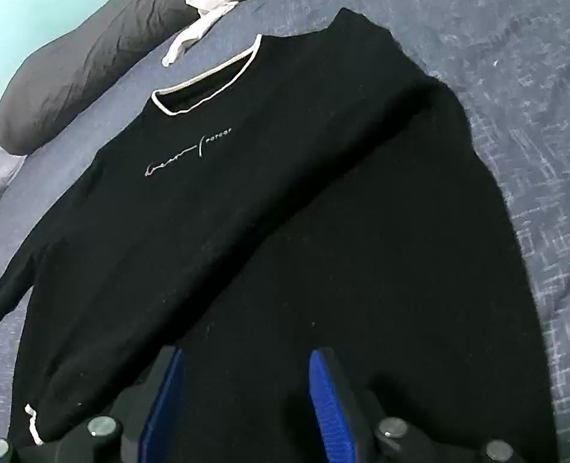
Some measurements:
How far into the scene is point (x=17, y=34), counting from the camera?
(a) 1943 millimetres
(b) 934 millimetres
b
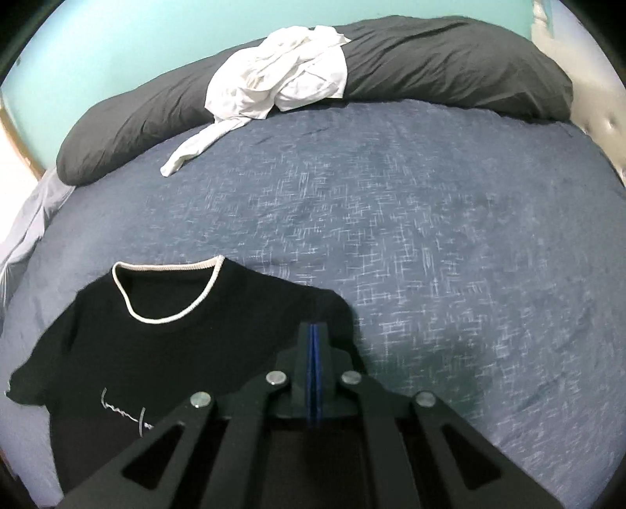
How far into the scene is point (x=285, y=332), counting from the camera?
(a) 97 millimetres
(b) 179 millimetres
b
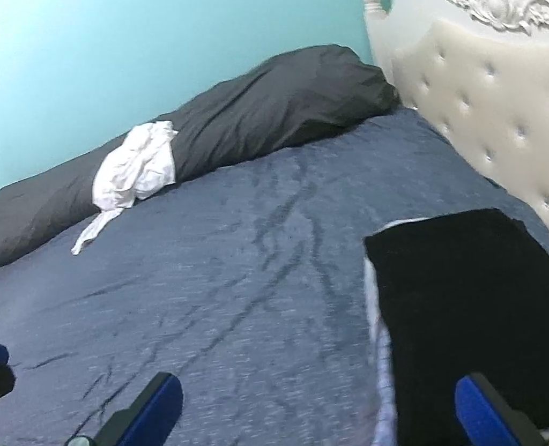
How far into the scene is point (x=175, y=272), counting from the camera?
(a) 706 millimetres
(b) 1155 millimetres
a
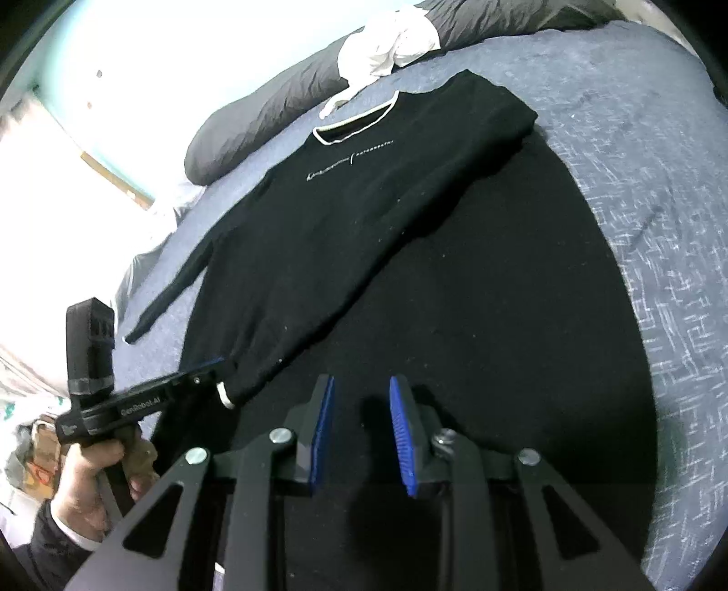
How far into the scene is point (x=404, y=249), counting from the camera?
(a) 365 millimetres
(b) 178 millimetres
b
